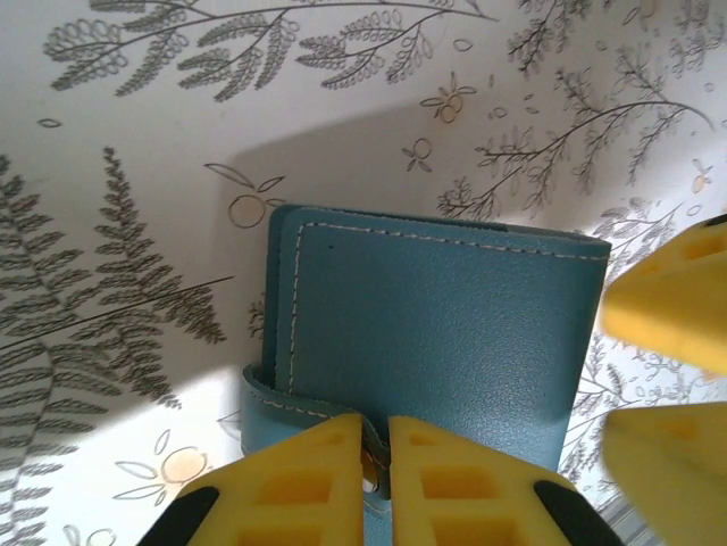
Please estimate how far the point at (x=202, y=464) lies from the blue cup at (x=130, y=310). not in frame
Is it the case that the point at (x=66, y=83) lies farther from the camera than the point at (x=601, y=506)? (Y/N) N
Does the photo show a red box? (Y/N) N
